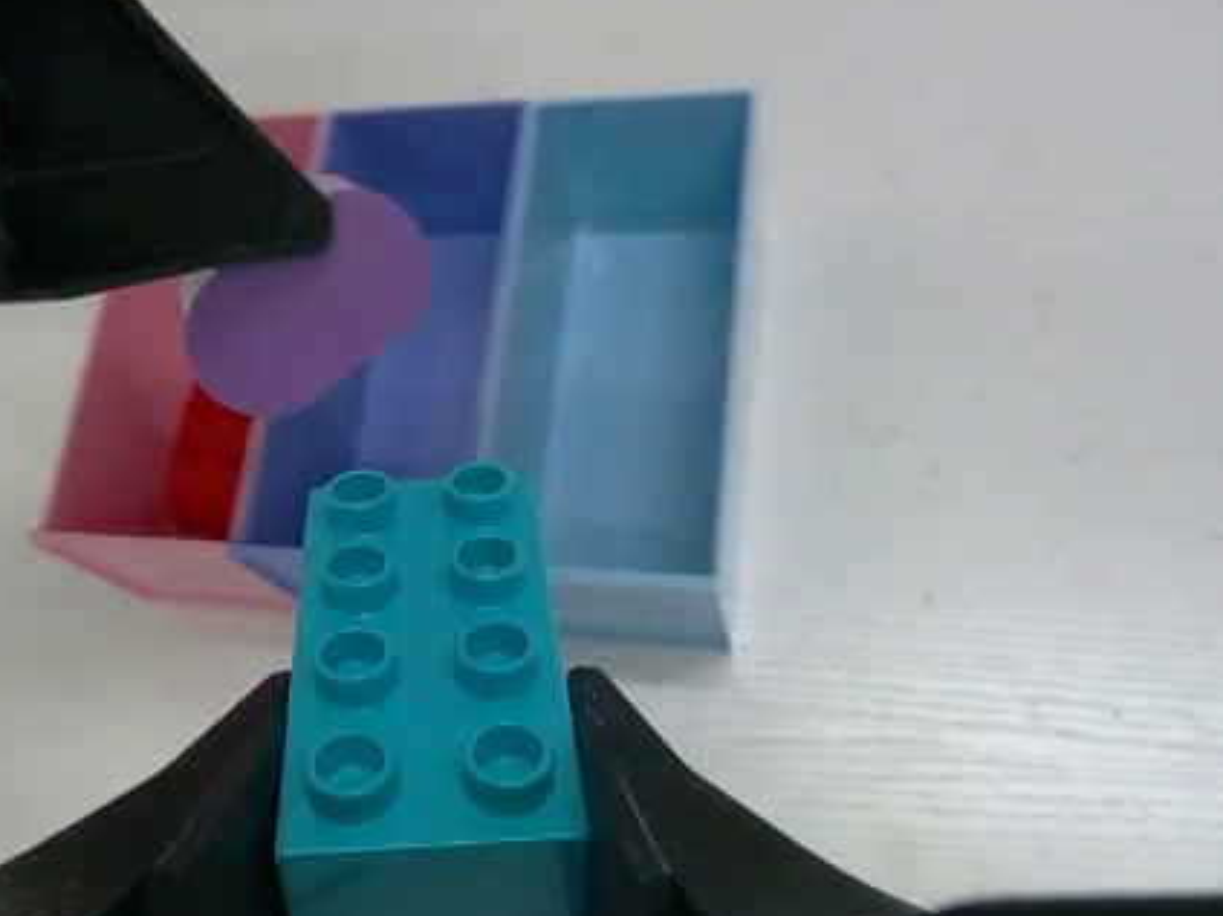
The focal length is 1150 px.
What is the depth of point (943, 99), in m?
0.422
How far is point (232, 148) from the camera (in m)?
0.238
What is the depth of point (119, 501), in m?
0.415
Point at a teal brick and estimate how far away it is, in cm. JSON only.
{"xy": [429, 807], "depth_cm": 11.7}
